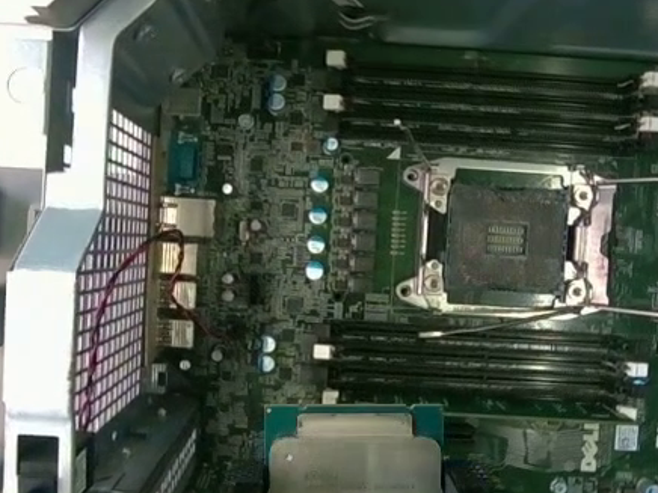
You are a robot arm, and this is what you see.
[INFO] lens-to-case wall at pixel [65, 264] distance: 14 cm
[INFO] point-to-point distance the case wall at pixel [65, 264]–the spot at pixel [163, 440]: 12 cm
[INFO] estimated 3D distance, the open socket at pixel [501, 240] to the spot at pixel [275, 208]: 11 cm
